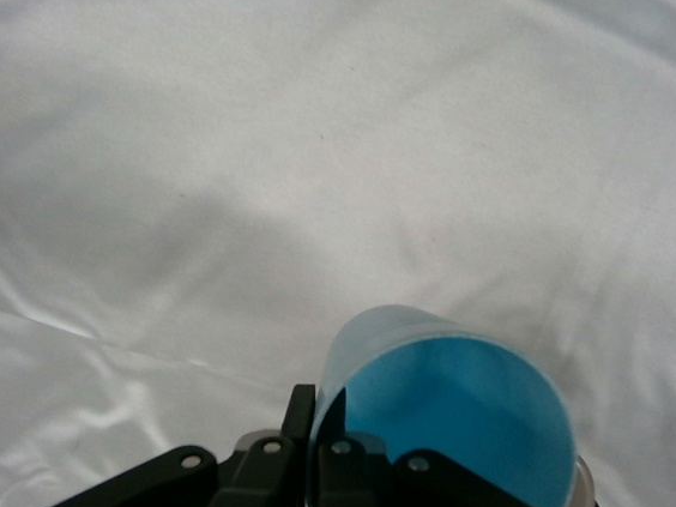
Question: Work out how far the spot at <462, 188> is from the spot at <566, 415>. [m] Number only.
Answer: 0.192

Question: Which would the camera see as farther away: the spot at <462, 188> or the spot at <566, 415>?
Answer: spot at <462, 188>

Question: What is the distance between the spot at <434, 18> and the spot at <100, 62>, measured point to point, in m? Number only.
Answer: 0.215

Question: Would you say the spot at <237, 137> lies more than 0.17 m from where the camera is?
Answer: yes

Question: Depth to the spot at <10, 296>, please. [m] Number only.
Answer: 0.331

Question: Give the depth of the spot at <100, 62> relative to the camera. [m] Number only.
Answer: 0.296

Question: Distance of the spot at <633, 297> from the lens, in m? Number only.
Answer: 0.334

